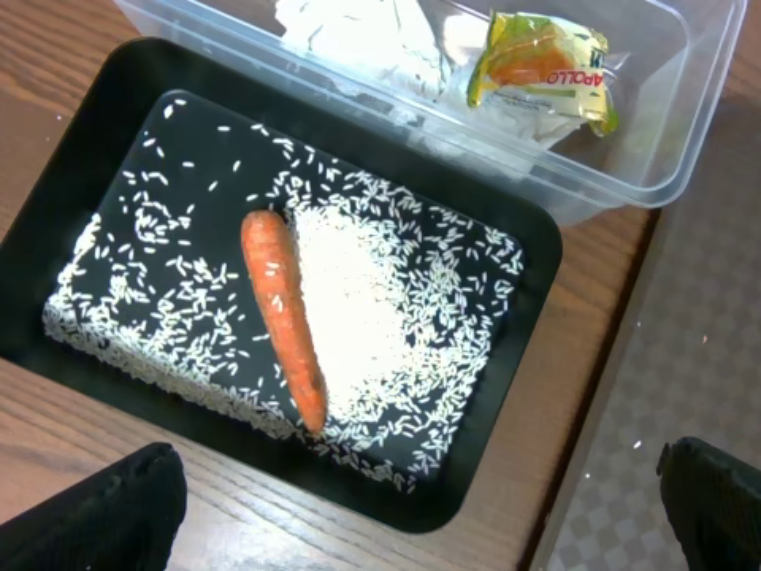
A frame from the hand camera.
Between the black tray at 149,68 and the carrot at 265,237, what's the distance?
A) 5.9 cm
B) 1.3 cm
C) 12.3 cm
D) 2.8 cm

C)

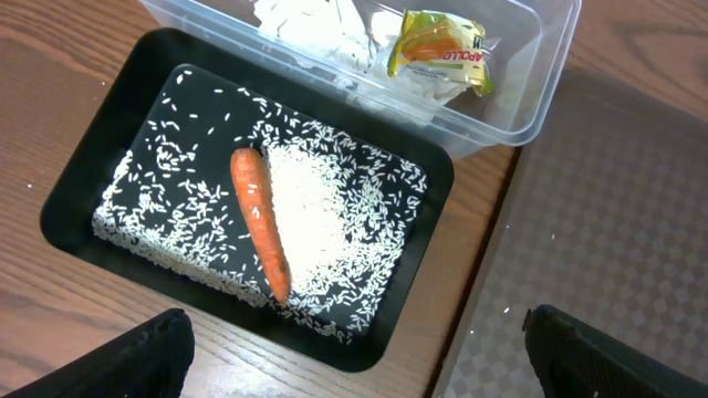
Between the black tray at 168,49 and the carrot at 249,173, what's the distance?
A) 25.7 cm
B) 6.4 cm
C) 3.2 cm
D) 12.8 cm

D)

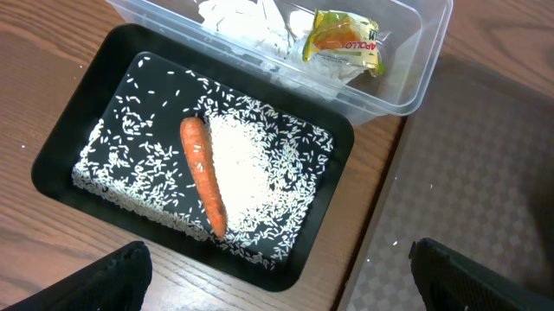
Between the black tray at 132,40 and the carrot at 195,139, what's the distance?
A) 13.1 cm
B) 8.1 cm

A)

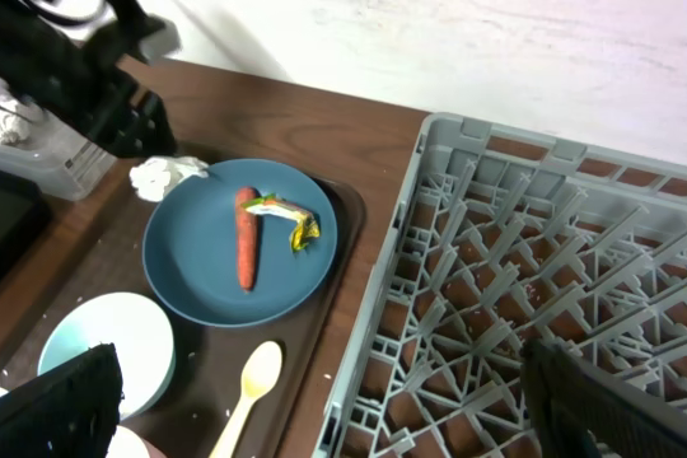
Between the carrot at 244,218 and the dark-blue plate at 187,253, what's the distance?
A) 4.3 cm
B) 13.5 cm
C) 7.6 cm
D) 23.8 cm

C)

